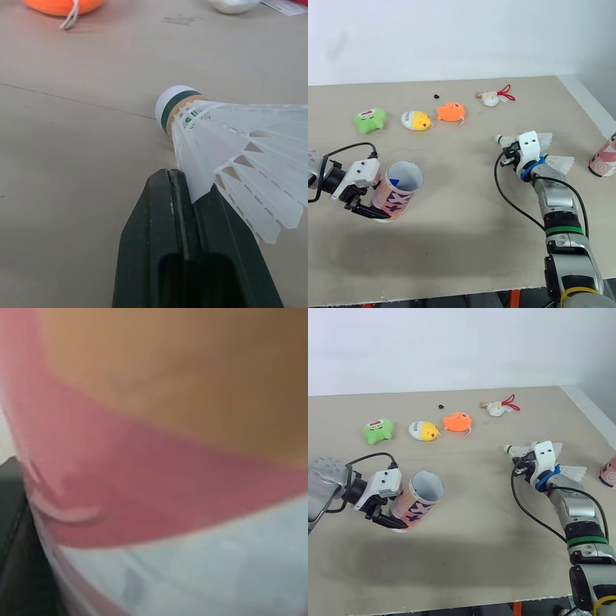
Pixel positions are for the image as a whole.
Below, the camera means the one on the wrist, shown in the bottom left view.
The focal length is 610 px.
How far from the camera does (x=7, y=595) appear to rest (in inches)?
2.47

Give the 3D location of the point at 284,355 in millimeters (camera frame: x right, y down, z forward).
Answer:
(9, -8, 42)

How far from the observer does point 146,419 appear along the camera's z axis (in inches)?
1.94

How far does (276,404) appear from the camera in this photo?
0.146ft

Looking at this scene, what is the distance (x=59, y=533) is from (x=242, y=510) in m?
0.019

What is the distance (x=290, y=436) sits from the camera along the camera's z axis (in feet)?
0.151

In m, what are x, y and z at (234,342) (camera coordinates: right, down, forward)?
(0.006, -0.008, 0.042)

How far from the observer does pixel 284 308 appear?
4.0 centimetres

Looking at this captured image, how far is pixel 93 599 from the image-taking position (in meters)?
0.062

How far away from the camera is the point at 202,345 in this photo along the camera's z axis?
4.3 cm

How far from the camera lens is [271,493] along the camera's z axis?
50mm
